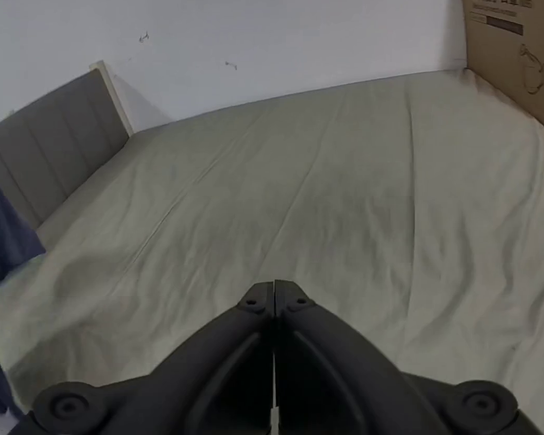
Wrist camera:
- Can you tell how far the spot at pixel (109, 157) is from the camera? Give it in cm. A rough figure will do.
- 113 cm
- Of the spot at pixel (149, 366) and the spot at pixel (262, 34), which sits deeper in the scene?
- The spot at pixel (262, 34)
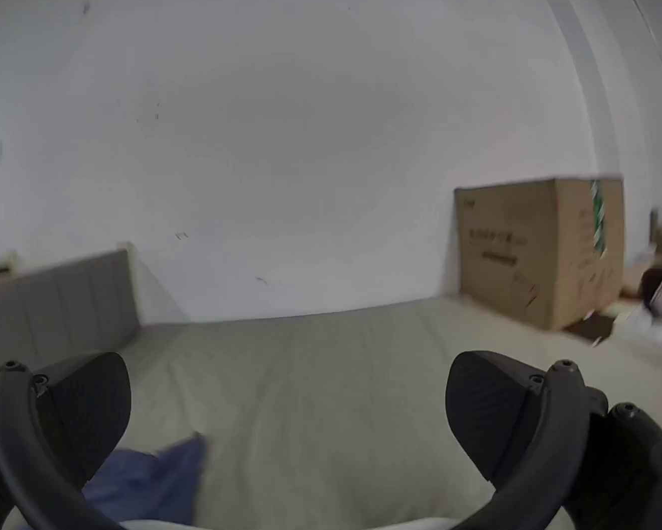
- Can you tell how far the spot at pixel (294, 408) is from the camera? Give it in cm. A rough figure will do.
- 61 cm
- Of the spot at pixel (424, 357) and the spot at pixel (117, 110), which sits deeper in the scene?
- The spot at pixel (117, 110)
